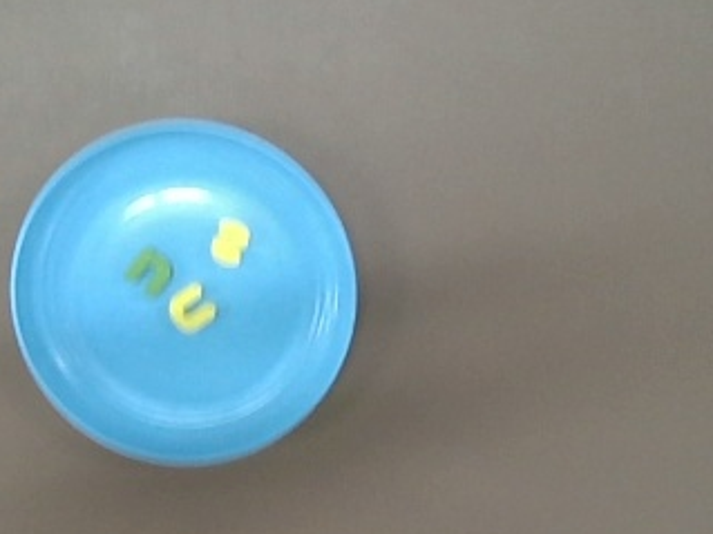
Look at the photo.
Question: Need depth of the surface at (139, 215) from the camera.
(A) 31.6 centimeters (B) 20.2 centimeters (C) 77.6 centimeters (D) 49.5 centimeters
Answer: D

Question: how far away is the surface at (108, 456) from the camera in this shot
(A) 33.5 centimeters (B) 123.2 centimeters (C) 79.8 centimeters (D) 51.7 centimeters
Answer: D

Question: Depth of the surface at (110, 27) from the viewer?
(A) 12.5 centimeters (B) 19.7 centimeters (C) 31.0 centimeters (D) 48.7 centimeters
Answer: D

